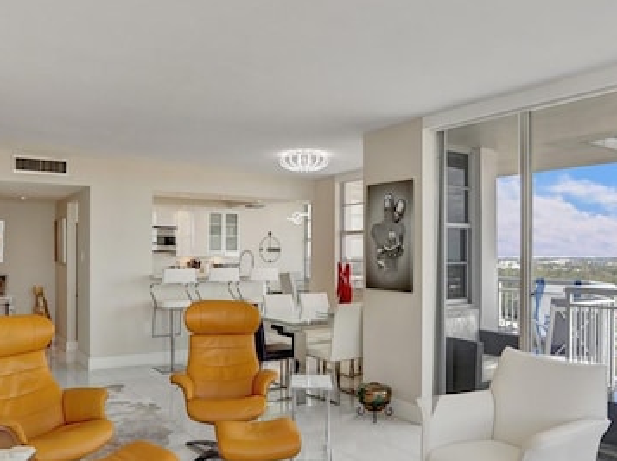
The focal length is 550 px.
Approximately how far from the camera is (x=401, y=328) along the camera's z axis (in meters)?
4.96

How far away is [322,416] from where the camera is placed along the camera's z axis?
16.1 feet

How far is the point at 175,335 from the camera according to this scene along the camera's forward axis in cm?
720

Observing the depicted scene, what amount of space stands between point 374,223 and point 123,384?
3269mm

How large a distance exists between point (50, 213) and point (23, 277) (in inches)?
42.2

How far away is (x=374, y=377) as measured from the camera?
526 cm

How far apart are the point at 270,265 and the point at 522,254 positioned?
242 inches

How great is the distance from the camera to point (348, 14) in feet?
8.91

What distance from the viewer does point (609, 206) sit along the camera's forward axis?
3.66 metres

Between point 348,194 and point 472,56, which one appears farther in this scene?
point 348,194

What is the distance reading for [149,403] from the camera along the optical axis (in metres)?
5.19

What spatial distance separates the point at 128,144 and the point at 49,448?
369 cm

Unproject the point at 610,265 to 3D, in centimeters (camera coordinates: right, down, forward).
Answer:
(202, 24, 366)

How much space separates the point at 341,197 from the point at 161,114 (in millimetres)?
3610

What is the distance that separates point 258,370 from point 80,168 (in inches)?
153

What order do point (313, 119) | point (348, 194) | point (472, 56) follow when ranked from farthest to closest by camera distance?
1. point (348, 194)
2. point (313, 119)
3. point (472, 56)

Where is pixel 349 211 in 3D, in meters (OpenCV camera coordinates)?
(0.58, -0.26, 7.75)

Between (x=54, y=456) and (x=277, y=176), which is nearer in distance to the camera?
(x=54, y=456)

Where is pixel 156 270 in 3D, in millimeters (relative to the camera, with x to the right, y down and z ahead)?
(-2467, 656, 8771)

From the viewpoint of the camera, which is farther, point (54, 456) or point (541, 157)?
point (541, 157)

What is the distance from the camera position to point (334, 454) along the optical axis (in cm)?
395

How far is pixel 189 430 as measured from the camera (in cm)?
442

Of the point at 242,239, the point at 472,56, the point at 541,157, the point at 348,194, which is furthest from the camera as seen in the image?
the point at 242,239
